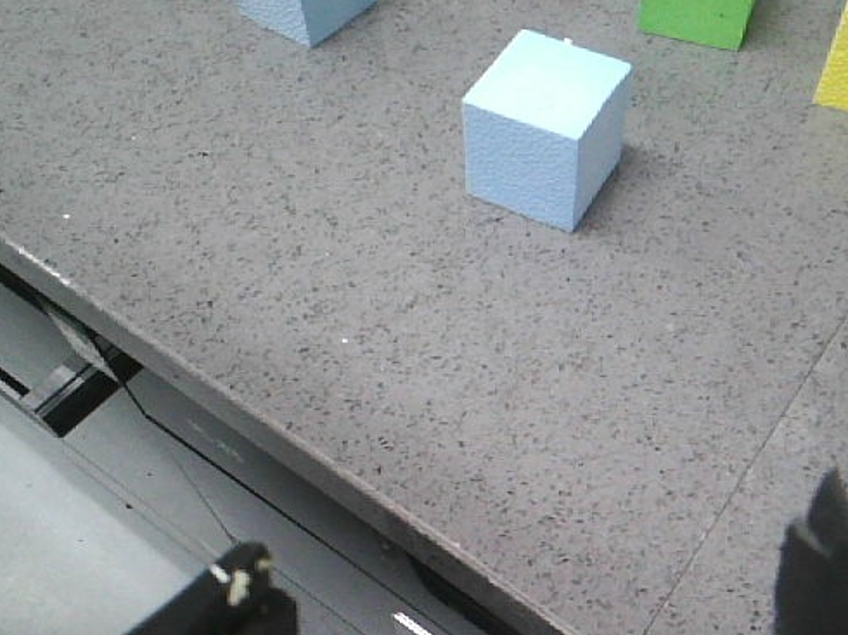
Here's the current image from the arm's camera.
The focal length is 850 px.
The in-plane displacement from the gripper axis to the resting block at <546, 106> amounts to 0.010 m to the right and 0.045 m up.
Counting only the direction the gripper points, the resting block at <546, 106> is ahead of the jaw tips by 0.300 m.
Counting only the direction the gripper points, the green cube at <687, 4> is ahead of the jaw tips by 0.429 m.
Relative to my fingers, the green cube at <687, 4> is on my right.
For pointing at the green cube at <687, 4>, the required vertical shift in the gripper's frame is up.
